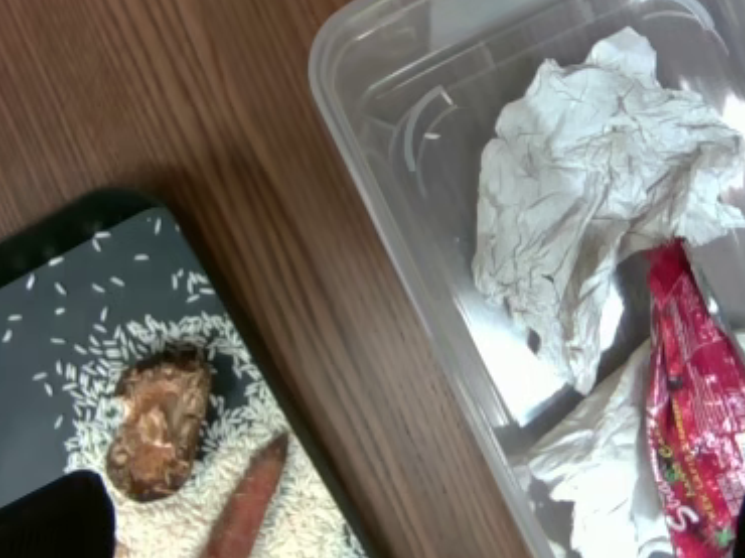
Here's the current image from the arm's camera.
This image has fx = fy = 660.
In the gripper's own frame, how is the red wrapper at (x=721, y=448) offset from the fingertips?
Move the gripper 0.123 meters right, 0.111 meters down and 0.142 meters forward.

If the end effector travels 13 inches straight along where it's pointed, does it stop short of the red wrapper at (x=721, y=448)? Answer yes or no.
No

